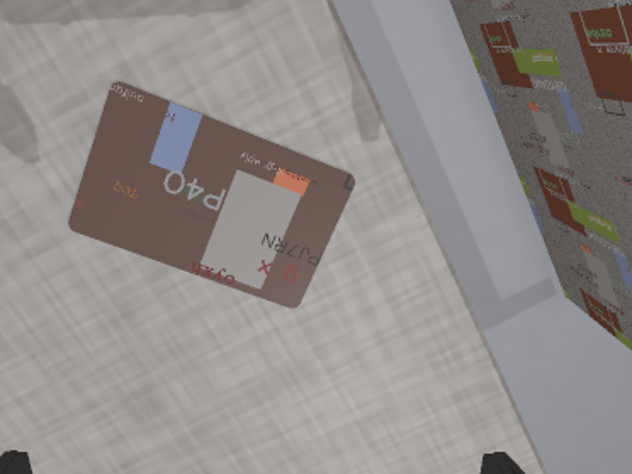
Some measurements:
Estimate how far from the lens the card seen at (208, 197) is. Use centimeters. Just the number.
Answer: 17.5
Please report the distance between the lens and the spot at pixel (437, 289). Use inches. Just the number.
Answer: 7.7
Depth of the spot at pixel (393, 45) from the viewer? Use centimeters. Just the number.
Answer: 100.3
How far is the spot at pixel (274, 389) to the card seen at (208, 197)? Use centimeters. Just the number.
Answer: 8.0
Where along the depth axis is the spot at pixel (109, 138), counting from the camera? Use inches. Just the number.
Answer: 6.5
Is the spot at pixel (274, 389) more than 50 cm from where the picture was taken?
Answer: no
